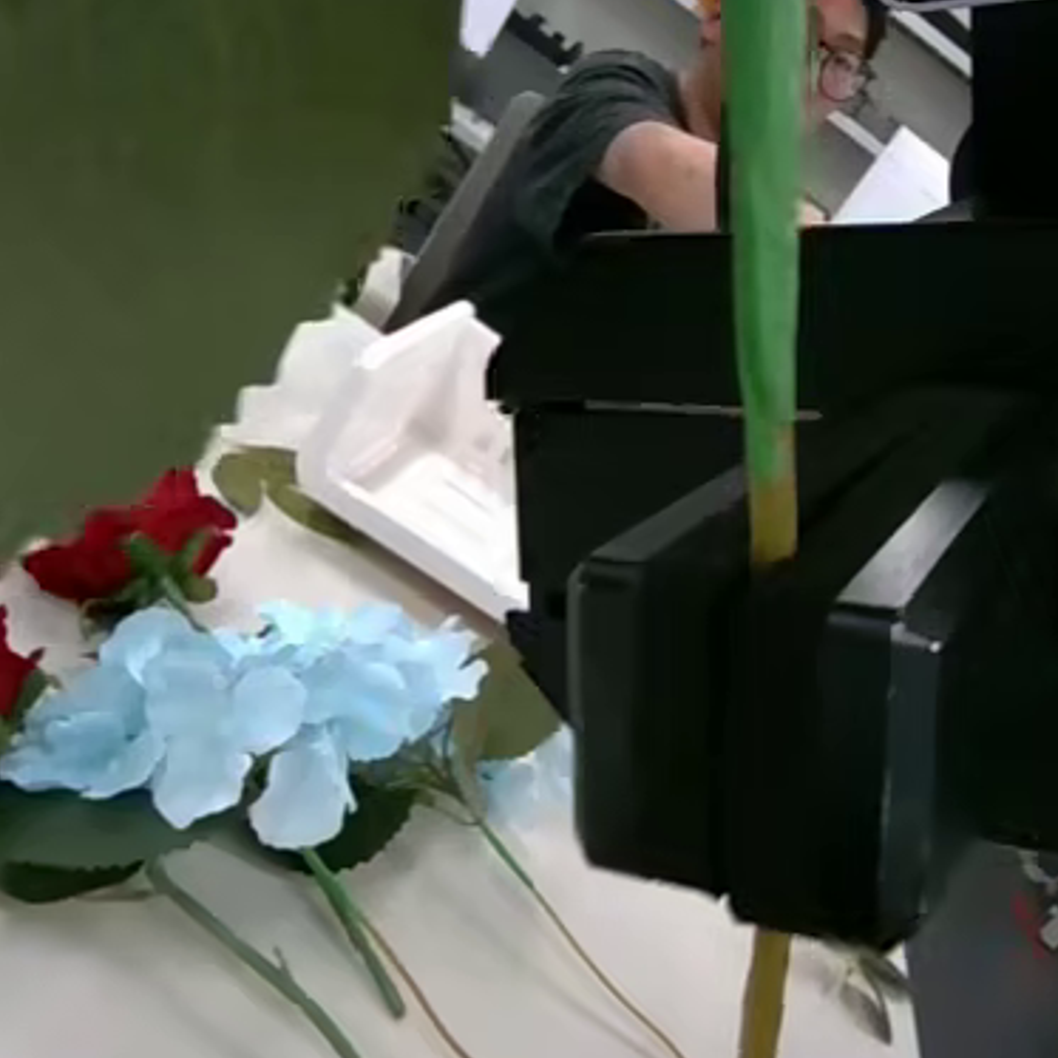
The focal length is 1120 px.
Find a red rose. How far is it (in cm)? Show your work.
Pixel: (177, 511)
Edge pixels: (52, 592), (223, 503)
Span in pixels = sqrt((223 - 52)^2 + (592 - 503)^2) = 193 px
Real span ≈ 9.1 cm
Depth = focal length * real span / span in pixels = 1120 * 9.1 / 193 = 52.8 cm
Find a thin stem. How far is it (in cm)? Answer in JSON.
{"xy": [375, 931], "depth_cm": 50.2}
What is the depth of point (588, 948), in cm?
58.0
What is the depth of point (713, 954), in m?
0.642
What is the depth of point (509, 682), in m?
0.590
